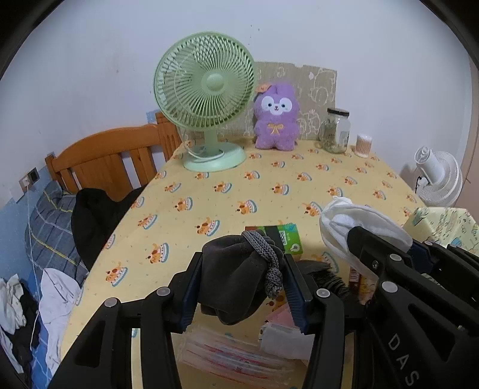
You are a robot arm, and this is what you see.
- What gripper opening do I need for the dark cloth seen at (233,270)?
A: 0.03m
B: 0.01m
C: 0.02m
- A
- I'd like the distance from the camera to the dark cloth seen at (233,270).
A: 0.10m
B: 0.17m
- A
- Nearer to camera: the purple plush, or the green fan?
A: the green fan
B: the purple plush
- A
